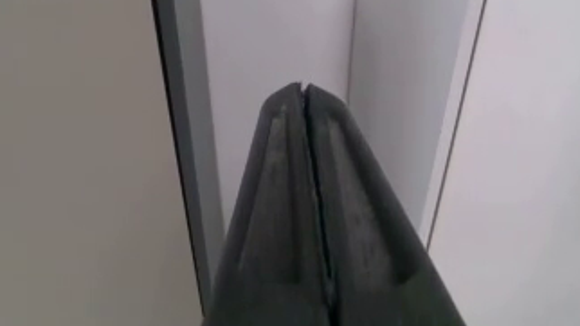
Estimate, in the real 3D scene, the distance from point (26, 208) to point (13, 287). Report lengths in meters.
Roughly 0.084 m.
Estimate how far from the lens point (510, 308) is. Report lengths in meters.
Roughly 0.521 m.
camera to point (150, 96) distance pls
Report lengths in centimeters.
Roughly 34.2 cm.
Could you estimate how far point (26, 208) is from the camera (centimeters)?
Roughly 38.8 cm.
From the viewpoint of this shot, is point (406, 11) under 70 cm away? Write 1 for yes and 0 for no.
1
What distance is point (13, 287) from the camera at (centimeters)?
Roughly 43.5 cm.
